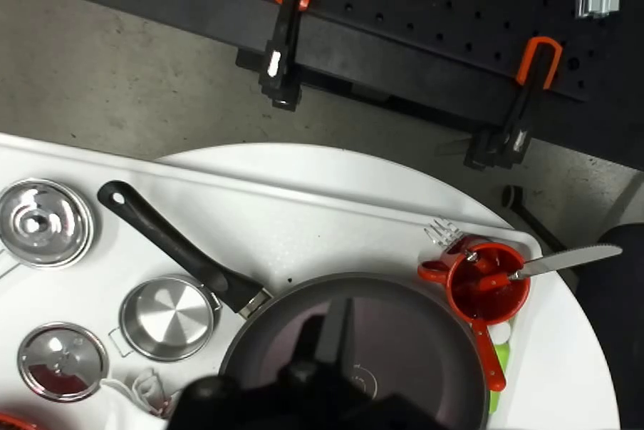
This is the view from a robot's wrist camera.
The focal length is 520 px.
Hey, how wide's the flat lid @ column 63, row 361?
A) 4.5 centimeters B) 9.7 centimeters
B)
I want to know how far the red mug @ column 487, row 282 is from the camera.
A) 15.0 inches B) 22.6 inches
B)
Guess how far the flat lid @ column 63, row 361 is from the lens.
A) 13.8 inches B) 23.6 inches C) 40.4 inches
B)
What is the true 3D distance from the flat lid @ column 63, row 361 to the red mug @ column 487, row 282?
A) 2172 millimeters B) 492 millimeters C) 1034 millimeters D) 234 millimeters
B)
